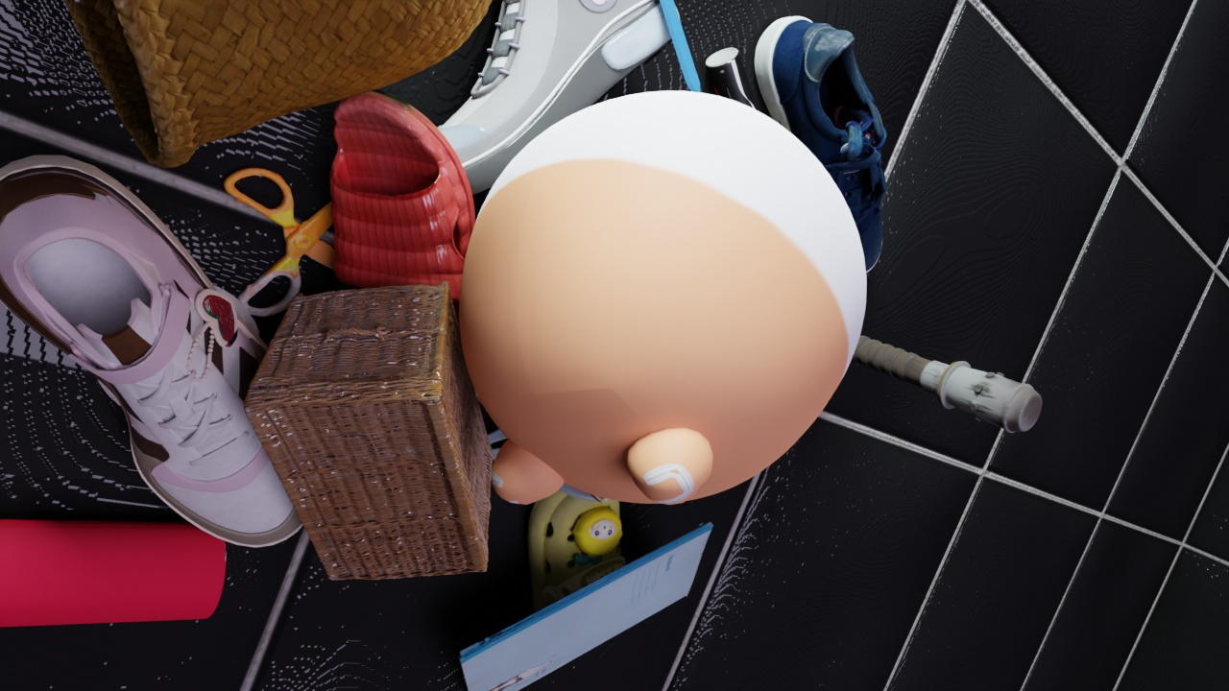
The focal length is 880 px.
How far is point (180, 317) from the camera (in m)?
0.580
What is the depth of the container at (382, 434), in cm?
59.8
